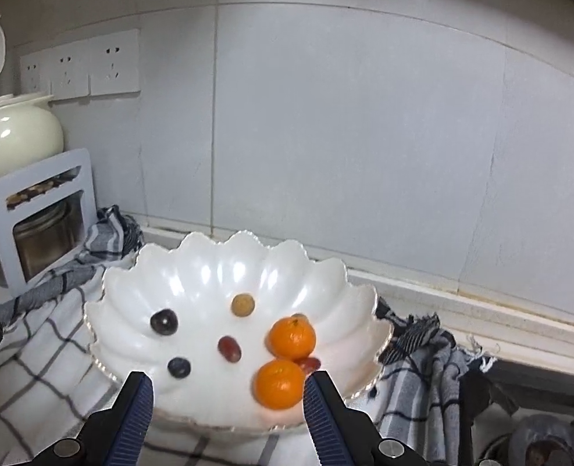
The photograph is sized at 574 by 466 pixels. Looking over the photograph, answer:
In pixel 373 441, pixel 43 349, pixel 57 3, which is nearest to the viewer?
pixel 373 441

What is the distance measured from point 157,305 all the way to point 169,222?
162 mm

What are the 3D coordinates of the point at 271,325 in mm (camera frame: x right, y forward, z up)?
(-16, 387, -101)

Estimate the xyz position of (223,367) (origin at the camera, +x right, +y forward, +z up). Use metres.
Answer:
(-0.059, 0.322, -0.128)

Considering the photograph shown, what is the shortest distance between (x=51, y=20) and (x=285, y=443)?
0.644m

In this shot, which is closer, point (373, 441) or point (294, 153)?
point (373, 441)

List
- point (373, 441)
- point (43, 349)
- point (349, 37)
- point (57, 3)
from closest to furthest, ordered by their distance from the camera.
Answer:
point (373, 441)
point (43, 349)
point (349, 37)
point (57, 3)

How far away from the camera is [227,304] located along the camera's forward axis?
1.336 feet

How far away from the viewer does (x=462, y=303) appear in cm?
42.1

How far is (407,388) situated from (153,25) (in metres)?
0.511

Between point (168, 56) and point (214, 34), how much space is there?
0.225 ft

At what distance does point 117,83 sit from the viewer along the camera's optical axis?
0.423 metres

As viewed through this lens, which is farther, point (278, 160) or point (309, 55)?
point (278, 160)

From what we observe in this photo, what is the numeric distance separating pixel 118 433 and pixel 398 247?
0.406 metres

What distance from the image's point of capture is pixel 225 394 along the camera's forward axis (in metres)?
0.291

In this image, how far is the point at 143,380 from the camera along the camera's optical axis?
0.100 metres

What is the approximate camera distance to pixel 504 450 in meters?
0.217

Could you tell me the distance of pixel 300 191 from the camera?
43.8cm

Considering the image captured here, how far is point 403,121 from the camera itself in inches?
14.83

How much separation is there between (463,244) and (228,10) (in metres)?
0.395

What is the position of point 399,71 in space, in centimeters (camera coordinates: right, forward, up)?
(12.8, 35.5, 18.0)

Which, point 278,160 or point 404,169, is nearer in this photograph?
point 404,169

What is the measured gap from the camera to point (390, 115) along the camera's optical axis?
377 mm
